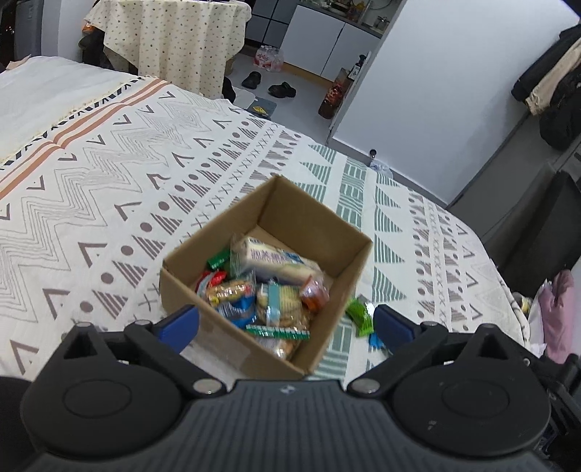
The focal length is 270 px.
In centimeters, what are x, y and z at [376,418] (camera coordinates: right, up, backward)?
(1.9, -3.8, -4.7)

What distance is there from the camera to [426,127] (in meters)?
1.289

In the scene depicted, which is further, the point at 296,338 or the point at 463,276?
the point at 463,276

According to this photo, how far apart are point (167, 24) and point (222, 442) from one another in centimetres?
90.8

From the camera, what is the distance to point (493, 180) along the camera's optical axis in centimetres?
117.9

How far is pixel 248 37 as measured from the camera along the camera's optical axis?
2.509 metres

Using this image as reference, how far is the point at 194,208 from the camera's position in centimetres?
38.1

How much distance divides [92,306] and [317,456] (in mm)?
304

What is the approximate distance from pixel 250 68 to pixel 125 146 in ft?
7.036

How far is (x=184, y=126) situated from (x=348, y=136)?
121.3 cm

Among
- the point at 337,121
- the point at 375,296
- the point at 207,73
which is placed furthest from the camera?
the point at 337,121

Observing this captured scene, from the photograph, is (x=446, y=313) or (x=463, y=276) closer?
(x=446, y=313)

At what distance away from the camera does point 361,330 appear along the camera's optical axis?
33.4 cm

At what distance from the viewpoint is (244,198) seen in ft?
0.962

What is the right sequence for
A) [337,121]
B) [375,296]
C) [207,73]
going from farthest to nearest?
[337,121] > [207,73] > [375,296]

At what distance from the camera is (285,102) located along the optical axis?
1776mm

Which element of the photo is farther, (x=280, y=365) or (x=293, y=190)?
(x=293, y=190)

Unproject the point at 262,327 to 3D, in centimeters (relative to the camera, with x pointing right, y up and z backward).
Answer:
(-2.4, -8.6, -26.2)

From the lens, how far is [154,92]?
22.19 inches

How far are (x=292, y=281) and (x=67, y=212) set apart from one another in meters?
0.337

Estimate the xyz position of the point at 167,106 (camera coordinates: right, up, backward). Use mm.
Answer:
(-285, 323, -540)

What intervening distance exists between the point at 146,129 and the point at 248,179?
9.88 inches

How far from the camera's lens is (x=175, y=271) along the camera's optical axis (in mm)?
238
